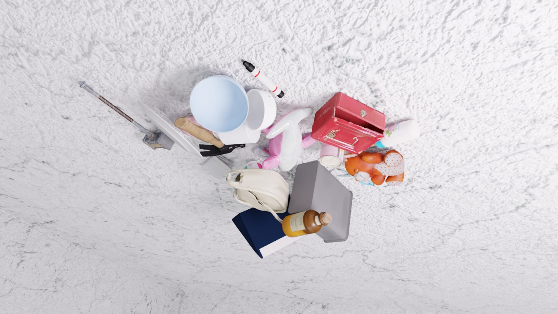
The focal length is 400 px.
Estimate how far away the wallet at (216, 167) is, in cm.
140.0
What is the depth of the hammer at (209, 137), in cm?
112.6
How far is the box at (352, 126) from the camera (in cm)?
103.4
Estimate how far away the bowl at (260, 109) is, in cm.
102.9
